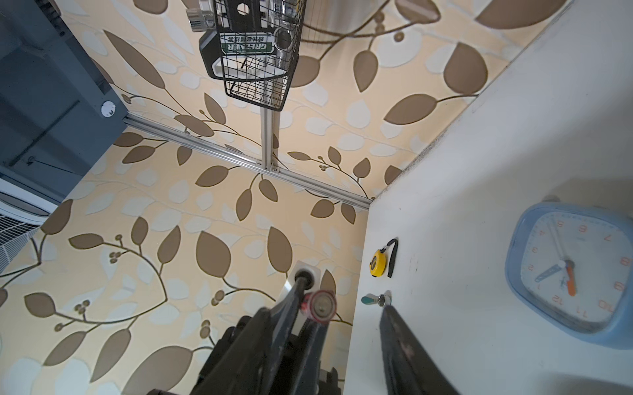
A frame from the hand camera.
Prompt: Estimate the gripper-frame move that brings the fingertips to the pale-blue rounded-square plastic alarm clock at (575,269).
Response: Using the gripper's own axes, the move from the fingertips to the pale-blue rounded-square plastic alarm clock at (575,269) is 19.6 centimetres right, 3.8 centimetres down and 6.8 centimetres forward.

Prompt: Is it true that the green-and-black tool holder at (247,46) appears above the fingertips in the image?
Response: Yes.

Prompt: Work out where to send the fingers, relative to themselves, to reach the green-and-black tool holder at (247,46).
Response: It's 10.6 centimetres left, 12.1 centimetres up and 29.3 centimetres forward.

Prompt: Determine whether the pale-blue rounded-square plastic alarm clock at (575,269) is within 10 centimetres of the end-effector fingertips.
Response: No.

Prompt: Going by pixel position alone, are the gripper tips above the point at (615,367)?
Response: Yes.

